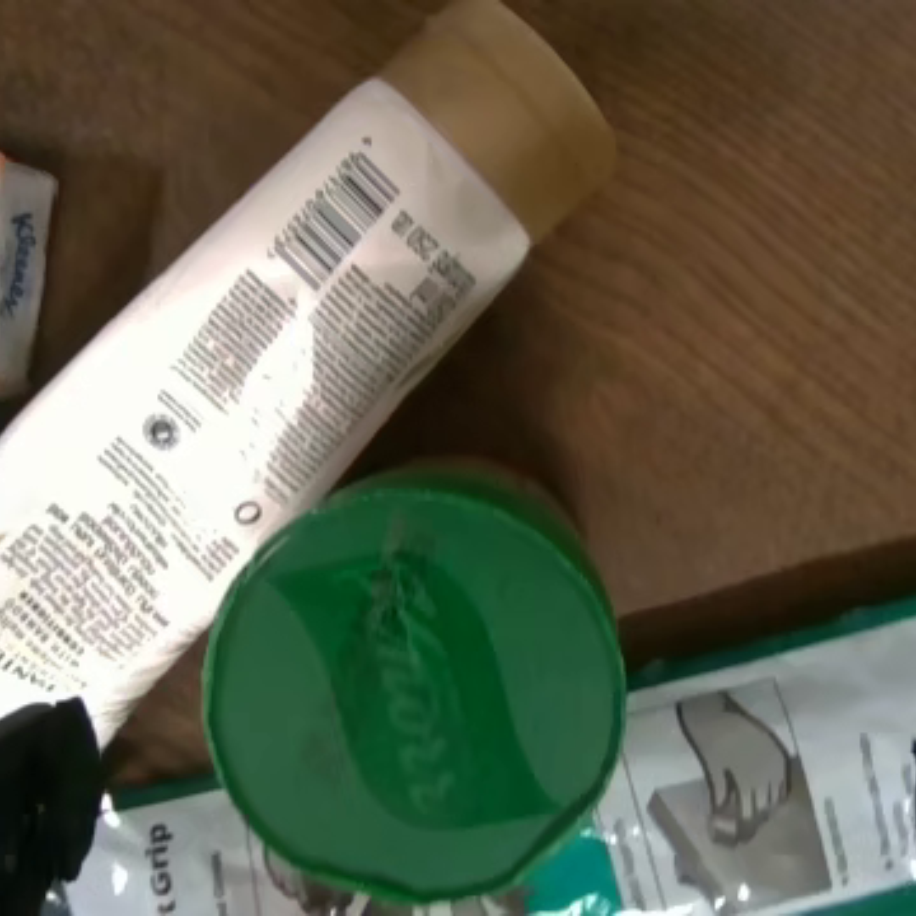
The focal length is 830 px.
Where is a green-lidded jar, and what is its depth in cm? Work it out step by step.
Location: (418, 662)
Edge pixels: (207, 721), (616, 652)
Span in pixels = √((616 - 207)² + (721 - 652)²) = 415 px
Real span ≈ 6.4 cm
Distance from the camera = focal length × real span / span in pixels = 830 × 6.4 / 415 = 12.8 cm
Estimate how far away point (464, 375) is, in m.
0.208
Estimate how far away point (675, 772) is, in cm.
19.0
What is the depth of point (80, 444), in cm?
18.0
